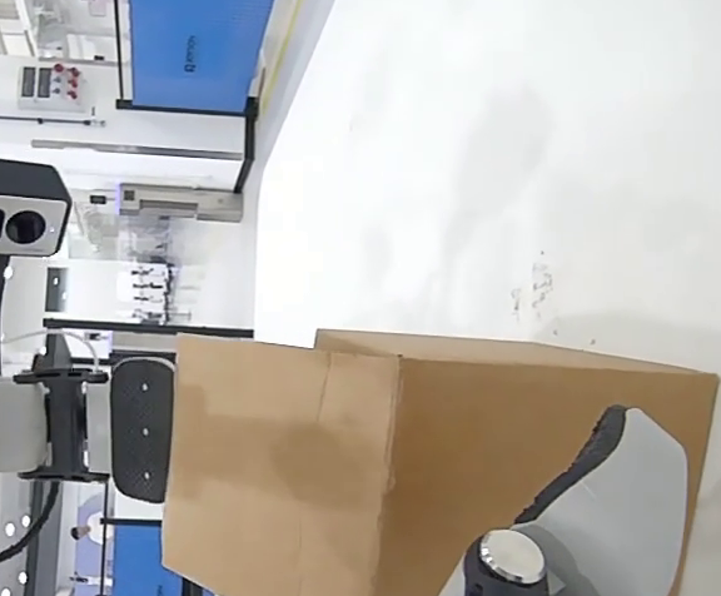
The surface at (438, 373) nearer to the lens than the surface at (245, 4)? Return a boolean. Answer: True
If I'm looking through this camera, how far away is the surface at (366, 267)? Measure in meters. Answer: Approx. 0.416 meters
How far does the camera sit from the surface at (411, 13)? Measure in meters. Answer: Approx. 0.370 meters
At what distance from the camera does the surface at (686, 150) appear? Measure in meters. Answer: Approx. 0.175 meters
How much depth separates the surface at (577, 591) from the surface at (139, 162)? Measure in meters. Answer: Approx. 3.377 meters
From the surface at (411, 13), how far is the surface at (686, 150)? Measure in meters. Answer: Approx. 0.238 meters
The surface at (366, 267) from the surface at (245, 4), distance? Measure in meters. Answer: Approx. 2.982 meters
